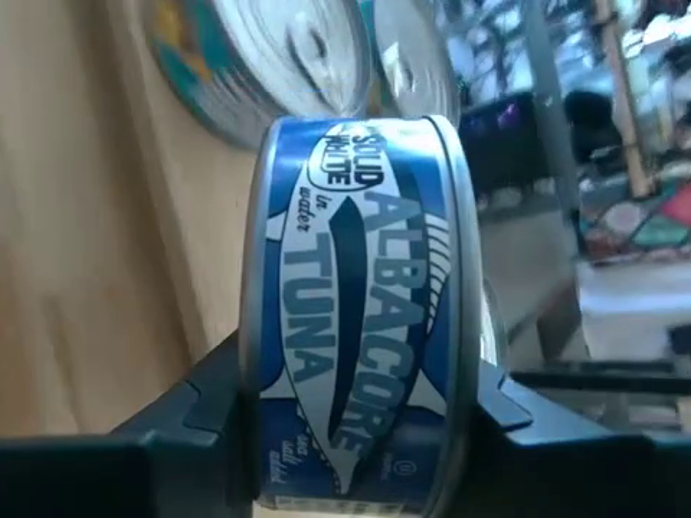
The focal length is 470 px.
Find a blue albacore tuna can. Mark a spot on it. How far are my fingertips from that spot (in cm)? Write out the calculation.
Where the fingertips would meet: at (339, 340), depth ~ 10.9 cm
Blue albacore tuna can: at (362, 278), depth ~ 6.9 cm
Forward = object depth - fingertip depth = 6.9 - 10.9 = -4.0 cm
Right of the fingertips ~ -0.1 cm
Down from the fingertips ~ -1.6 cm
Total distance = sqrt(forward**2 + right**2 + down**2) = sqrt((-4.0)**2 + (-0.1)**2 + (-1.6)**2) = 4.3 cm
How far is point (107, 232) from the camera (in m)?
0.18
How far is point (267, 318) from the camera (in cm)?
7.0
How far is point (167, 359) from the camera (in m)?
0.19
